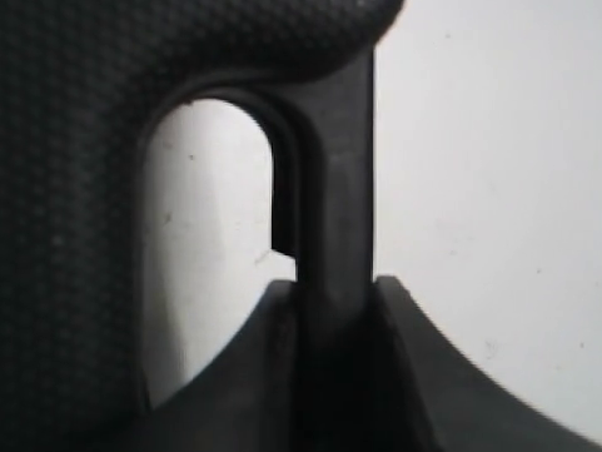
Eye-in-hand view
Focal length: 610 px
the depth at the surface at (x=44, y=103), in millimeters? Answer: 67mm.
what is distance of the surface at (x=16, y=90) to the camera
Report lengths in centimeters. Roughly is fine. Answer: 7cm.
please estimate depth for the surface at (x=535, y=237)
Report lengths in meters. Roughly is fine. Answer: 0.20m.
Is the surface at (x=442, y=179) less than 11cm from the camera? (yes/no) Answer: No.
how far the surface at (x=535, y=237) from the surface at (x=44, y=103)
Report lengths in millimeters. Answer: 172mm.
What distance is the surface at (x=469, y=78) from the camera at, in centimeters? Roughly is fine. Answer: 18cm.
